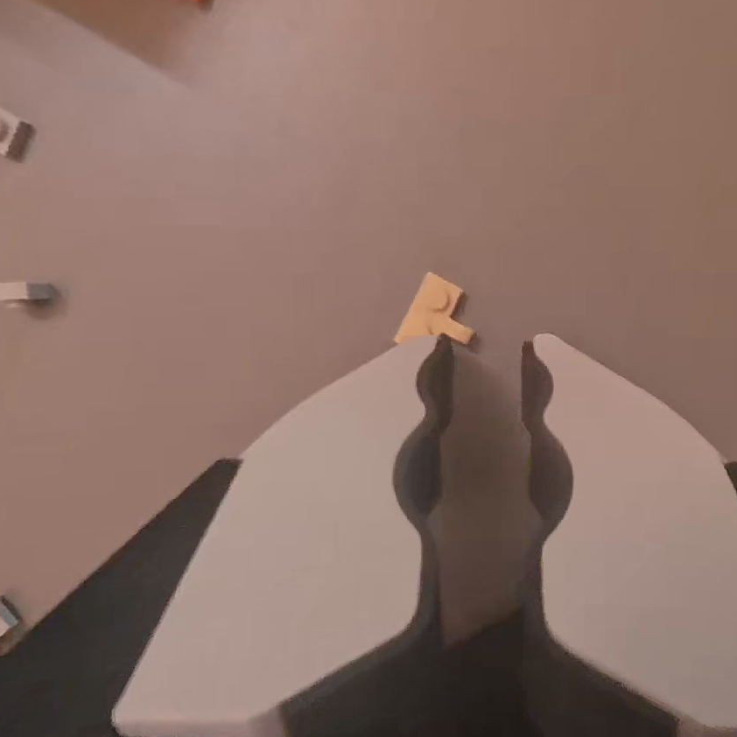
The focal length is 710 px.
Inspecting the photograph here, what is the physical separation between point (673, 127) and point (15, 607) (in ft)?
0.572

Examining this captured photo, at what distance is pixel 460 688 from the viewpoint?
14.1 cm

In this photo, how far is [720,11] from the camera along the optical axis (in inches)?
5.26

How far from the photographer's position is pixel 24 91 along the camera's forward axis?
15.9 cm

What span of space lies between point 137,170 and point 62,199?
0.055 ft

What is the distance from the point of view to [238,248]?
154 millimetres

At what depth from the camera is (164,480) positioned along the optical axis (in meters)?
0.161

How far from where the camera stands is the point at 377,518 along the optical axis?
85 mm

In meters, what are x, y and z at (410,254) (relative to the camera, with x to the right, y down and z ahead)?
(0.010, -0.024, 0.149)

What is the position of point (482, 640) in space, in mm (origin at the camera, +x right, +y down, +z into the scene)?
(26, 58, 146)

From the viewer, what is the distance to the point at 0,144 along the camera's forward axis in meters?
0.157

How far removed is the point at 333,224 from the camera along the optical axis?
151 mm

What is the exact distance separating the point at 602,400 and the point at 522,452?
4.9 centimetres

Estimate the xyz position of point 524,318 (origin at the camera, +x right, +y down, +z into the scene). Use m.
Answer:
(0.034, -0.010, 0.146)

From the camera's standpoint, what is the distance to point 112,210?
0.518ft
